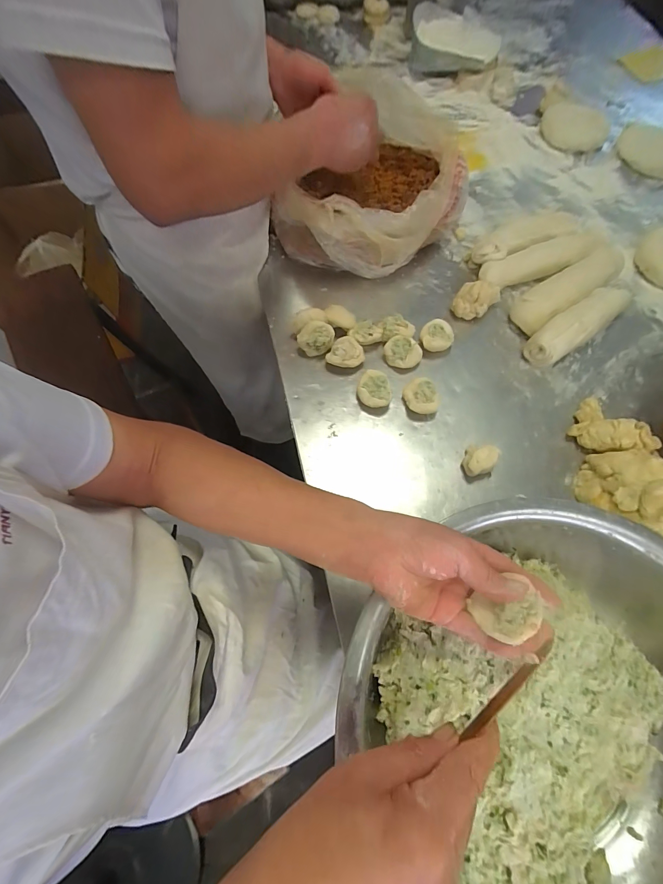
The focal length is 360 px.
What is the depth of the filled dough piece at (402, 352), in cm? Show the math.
Endpoints: (382, 352), (422, 352)
Actual size ≈ 6.0 cm
Apparent size = 422 - 382 = 40 px
Distance from the camera = focal length × actual size / apparent size = 360 × 6.0 / 40 = 54.0 cm
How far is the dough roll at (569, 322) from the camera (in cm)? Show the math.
Endpoints: (526, 361), (628, 291)
Actual size ≈ 18.9 cm
Apparent size = √((628 - 526)² + (361 - 291)²) = 124 px
Distance from the camera = focal length × actual size / apparent size = 360 × 18.9 / 124 = 54.9 cm
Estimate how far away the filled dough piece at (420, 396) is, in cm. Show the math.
Endpoints: (420, 377), (420, 419)
Actual size ≈ 6.0 cm
Apparent size = 419 - 377 = 42 px
Distance from the camera = focal length × actual size / apparent size = 360 × 6.0 / 42 = 51.4 cm
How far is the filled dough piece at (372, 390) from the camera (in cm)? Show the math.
Endpoints: (374, 369), (374, 411)
Actual size ≈ 6.0 cm
Apparent size = 411 - 369 = 42 px
Distance from the camera = focal length × actual size / apparent size = 360 × 6.0 / 42 = 51.4 cm
